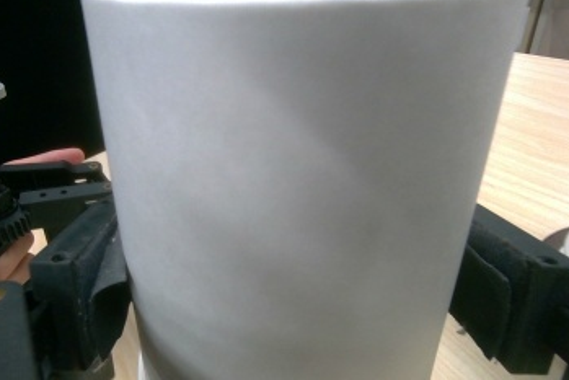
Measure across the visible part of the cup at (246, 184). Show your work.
Real size ≈ 6.0 cm
Opposite edges: (113, 184), (478, 184)
Apparent size = 478 − 113 = 365 px
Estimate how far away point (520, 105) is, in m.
0.34
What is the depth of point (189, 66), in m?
0.04
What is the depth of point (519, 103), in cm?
34.7
